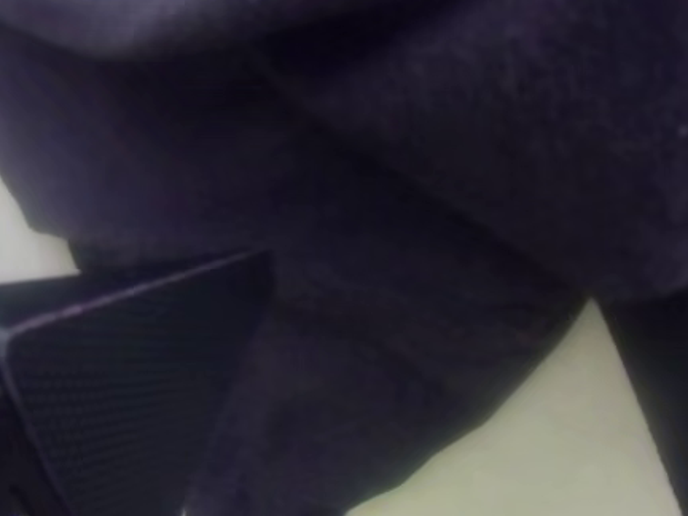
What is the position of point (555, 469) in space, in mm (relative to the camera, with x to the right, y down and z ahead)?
(52, 59, 130)

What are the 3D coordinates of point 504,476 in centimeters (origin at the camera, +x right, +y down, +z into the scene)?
(4.1, 6.3, 14.0)

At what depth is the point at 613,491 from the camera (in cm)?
12.2

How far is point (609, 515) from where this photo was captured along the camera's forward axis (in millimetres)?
126

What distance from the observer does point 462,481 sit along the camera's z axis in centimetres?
14.9

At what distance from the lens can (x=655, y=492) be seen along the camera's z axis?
11.6 cm

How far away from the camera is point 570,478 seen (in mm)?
128

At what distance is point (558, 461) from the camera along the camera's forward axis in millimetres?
128

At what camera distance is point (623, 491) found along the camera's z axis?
0.396ft

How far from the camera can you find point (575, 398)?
0.120 m

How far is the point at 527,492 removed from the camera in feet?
0.452
